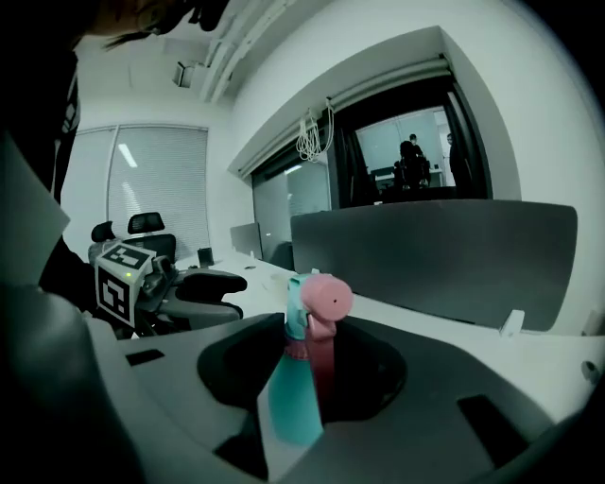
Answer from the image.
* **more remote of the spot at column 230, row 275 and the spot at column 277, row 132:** The spot at column 277, row 132.
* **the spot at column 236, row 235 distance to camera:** 1214 mm.
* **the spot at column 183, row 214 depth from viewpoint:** 1268 mm.
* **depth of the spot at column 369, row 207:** 314 mm.
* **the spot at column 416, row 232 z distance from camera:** 246 mm.
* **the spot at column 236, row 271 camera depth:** 715 mm.
